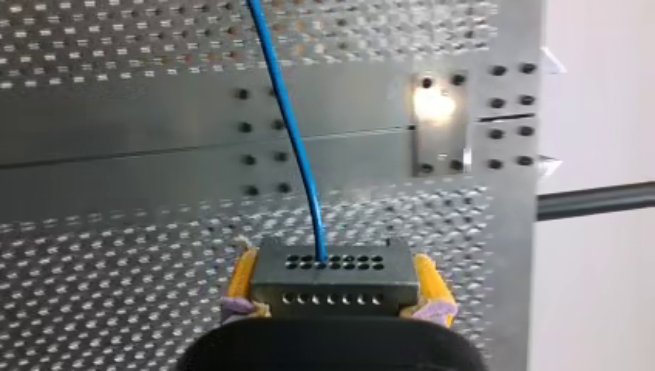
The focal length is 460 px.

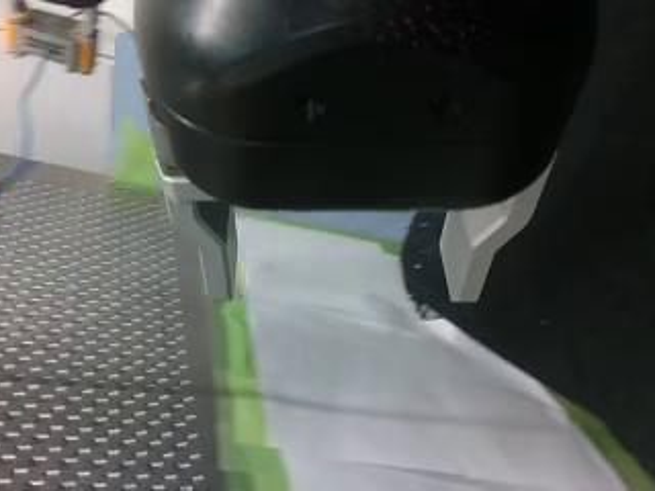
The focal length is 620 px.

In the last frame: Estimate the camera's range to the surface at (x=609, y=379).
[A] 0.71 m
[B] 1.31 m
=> [A]
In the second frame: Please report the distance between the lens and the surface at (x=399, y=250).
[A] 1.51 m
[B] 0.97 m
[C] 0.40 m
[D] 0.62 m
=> [B]
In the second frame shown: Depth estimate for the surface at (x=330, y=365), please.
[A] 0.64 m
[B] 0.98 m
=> [A]
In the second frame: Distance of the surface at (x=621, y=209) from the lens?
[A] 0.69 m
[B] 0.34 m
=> [A]
